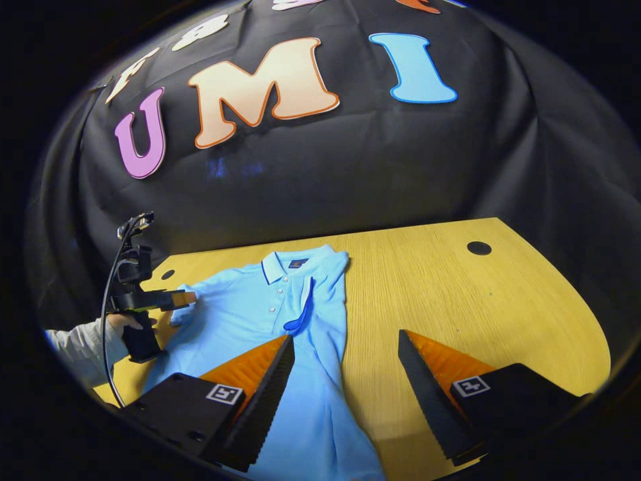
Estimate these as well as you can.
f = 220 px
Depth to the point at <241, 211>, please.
51.9 centimeters or so.

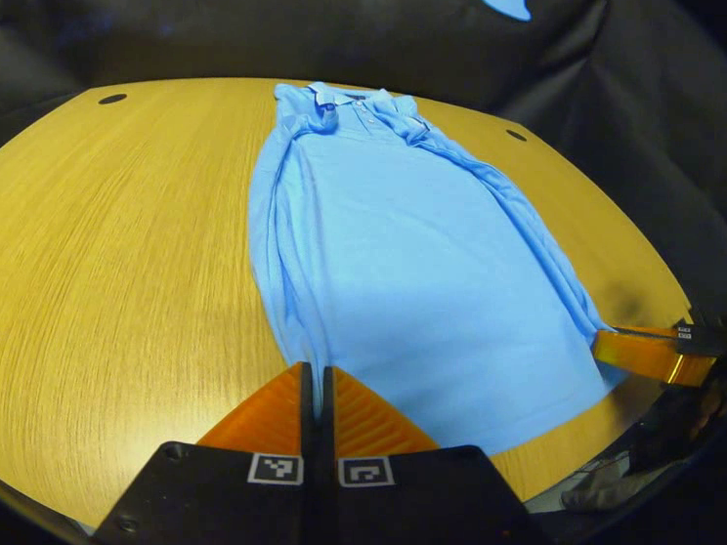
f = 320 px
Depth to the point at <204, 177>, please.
23.1 centimeters or so.

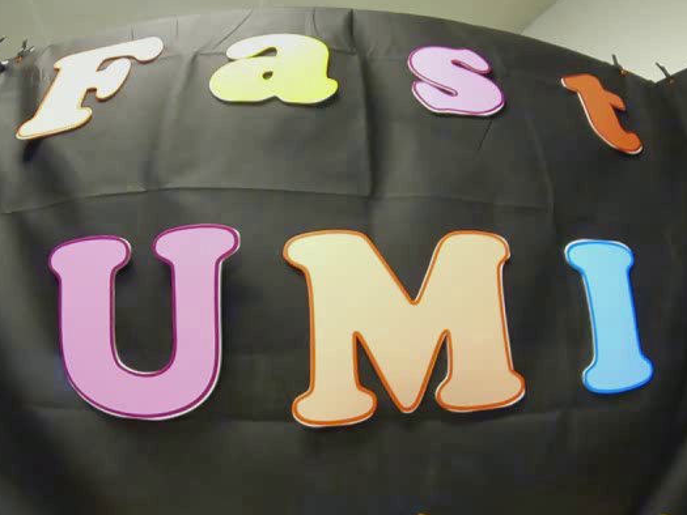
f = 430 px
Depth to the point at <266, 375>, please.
52.8 centimeters or so.

